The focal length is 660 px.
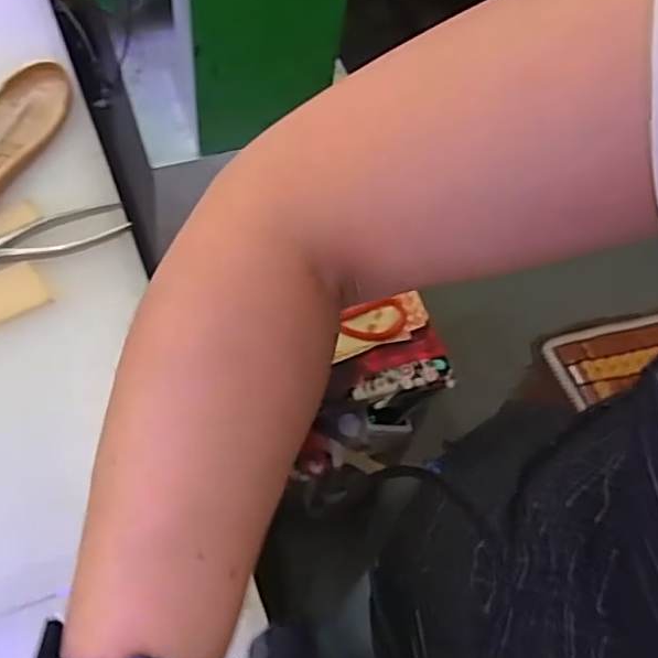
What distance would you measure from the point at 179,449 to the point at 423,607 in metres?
0.365

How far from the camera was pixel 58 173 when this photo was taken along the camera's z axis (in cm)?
63.2

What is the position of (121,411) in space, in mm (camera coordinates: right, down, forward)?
(-68, 27, 201)

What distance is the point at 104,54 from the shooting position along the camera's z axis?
106.3 centimetres

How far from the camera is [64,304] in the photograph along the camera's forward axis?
1.844 ft

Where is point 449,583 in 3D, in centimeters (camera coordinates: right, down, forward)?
(7.2, 16.8, 46.0)

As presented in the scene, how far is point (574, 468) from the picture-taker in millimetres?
390

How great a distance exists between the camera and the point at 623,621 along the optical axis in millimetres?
302

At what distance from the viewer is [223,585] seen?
0.625 feet

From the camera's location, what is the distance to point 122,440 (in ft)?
0.636

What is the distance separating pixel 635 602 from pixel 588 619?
0.042m

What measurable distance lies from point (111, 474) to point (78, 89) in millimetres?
658

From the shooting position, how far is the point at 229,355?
20.2cm

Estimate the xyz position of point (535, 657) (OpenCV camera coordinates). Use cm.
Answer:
(9.4, 16.0, 34.8)

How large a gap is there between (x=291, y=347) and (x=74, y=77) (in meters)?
0.650

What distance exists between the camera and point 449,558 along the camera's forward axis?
1.566 ft
